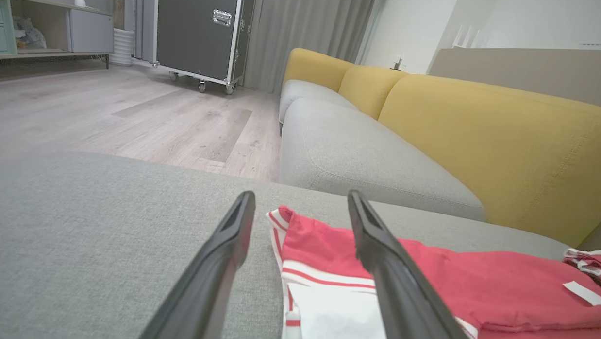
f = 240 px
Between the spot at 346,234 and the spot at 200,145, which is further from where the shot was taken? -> spot at 200,145
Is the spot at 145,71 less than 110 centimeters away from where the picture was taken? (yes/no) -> No
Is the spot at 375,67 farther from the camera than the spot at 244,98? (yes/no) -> No
